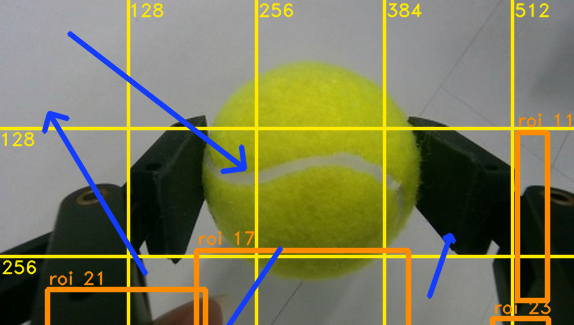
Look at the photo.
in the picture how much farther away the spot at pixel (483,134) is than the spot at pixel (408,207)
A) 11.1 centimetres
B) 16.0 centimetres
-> A) 11.1 centimetres
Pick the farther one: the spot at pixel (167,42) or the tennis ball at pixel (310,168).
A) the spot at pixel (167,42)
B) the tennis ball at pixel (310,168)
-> A) the spot at pixel (167,42)
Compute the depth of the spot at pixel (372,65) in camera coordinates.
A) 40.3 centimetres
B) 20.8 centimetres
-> B) 20.8 centimetres
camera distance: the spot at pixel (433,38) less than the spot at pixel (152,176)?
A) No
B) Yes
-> A) No
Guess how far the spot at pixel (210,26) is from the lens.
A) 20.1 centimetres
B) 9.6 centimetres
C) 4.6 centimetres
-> A) 20.1 centimetres
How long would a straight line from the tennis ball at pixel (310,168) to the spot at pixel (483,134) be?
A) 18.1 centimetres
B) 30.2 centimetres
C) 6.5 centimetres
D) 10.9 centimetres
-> A) 18.1 centimetres
